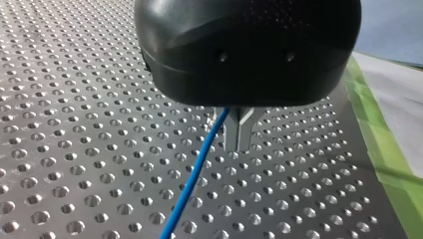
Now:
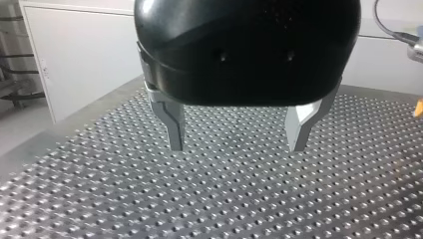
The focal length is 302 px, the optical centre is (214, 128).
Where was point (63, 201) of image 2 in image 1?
out of view
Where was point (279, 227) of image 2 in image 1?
out of view
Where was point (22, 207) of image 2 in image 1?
out of view
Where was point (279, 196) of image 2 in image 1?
out of view
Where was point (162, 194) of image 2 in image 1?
out of view
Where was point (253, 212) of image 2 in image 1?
out of view
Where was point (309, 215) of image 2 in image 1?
out of view
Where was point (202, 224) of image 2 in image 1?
out of view
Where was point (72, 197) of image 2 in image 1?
out of view
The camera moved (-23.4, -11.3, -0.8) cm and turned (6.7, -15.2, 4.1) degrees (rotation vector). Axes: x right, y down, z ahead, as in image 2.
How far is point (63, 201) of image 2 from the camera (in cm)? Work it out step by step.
Match in image 1: out of view, so can't triangulate
Depth ≈ 35.0 cm
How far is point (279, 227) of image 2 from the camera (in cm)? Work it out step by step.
Match in image 1: out of view, so can't triangulate
Depth ≈ 32.8 cm
